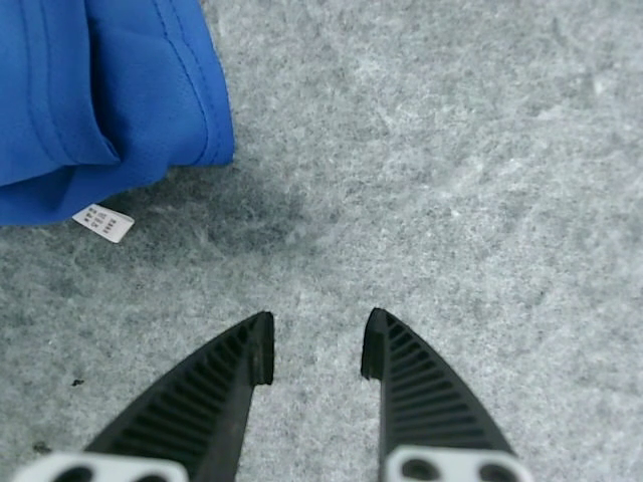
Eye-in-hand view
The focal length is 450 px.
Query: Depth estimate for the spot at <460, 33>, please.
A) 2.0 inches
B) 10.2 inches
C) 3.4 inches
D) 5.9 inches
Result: D
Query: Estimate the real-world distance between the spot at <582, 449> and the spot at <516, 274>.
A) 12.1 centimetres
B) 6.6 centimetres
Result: B
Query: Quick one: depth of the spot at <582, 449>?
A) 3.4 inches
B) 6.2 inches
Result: B
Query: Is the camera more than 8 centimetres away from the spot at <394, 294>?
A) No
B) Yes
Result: B
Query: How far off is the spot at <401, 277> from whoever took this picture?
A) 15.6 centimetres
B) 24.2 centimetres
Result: A
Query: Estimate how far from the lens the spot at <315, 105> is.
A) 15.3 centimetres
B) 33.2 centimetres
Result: A
